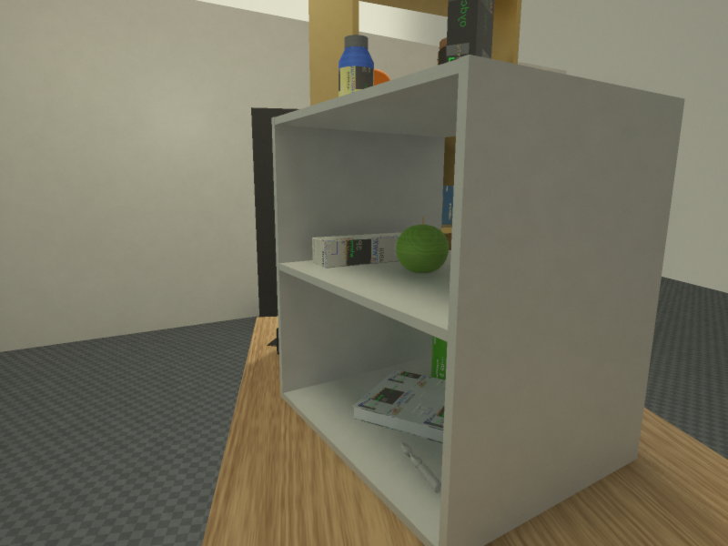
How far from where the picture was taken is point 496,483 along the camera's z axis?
16.04 inches

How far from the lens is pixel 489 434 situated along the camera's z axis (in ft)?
1.281

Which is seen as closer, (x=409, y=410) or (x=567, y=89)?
(x=567, y=89)

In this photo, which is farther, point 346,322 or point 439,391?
point 346,322

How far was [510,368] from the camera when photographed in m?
0.391

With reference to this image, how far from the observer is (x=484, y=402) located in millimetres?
380

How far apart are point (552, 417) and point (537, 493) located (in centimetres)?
7.8

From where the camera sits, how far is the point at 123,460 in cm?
195.5

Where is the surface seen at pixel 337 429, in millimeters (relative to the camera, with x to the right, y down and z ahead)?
(-34, 200, 589)

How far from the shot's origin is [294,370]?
2.273 ft

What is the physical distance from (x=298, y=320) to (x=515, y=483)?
0.373m

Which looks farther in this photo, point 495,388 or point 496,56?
point 496,56

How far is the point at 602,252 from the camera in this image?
0.435m

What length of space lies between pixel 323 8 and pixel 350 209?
40.4 cm

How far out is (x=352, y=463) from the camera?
0.518 m

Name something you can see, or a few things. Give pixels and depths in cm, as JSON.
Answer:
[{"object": "box", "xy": [354, 249], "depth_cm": 63.1}, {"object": "bottle", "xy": [355, 65], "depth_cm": 56.4}]

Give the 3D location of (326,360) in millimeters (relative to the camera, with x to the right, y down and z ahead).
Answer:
(-59, 138, 720)

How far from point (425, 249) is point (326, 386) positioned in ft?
0.959
